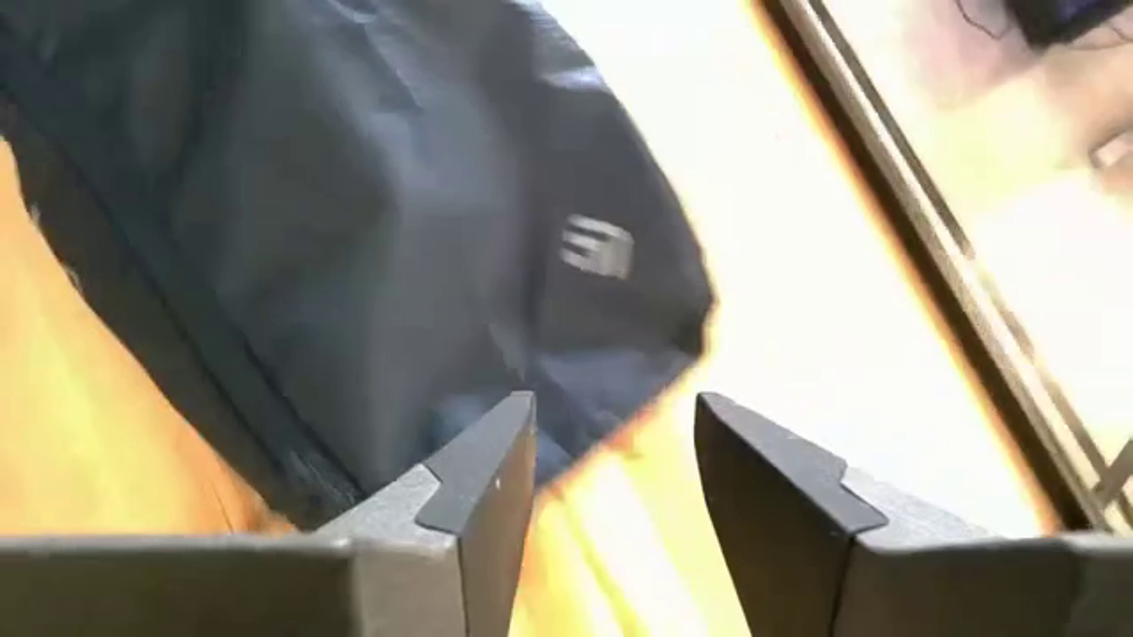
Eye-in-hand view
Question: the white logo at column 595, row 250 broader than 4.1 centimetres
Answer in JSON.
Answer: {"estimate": false}

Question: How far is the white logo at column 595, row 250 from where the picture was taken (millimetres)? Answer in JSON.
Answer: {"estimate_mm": 255}

